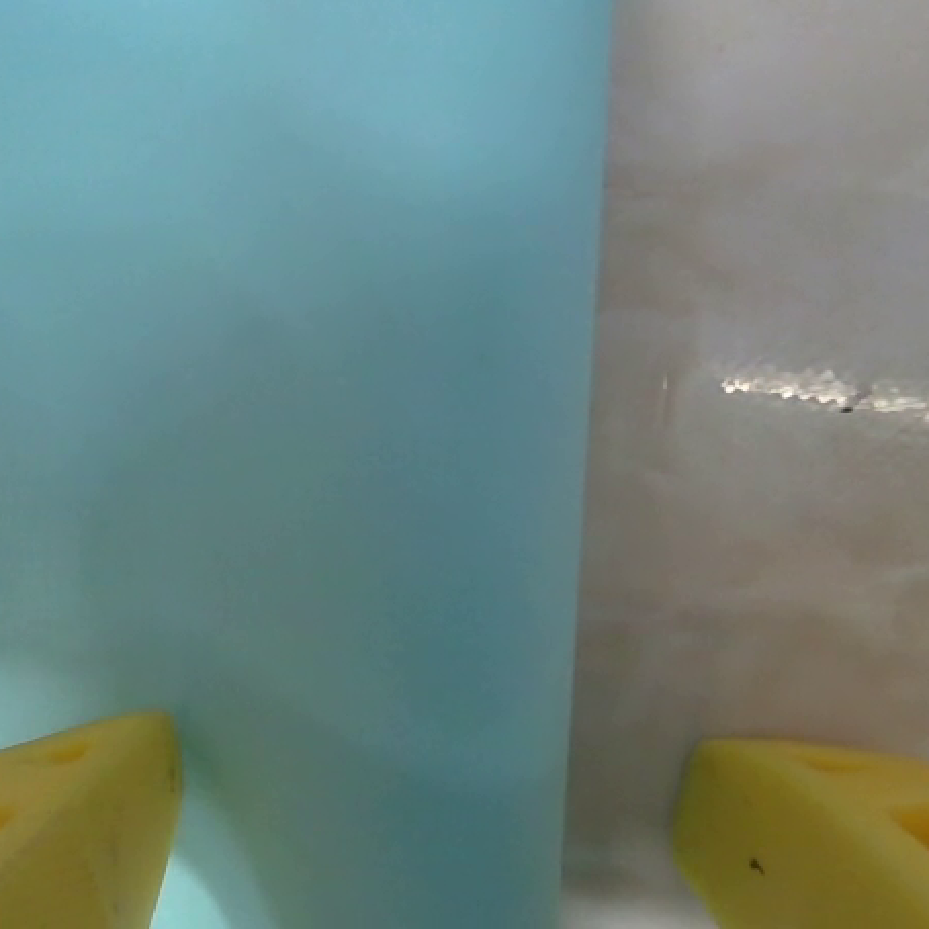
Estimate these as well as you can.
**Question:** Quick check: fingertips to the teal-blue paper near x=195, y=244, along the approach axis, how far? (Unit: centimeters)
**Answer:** About 0.7 centimeters

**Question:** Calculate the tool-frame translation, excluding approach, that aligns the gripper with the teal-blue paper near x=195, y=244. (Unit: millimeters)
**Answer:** Left by 24 millimeters / up by 57 millimeters

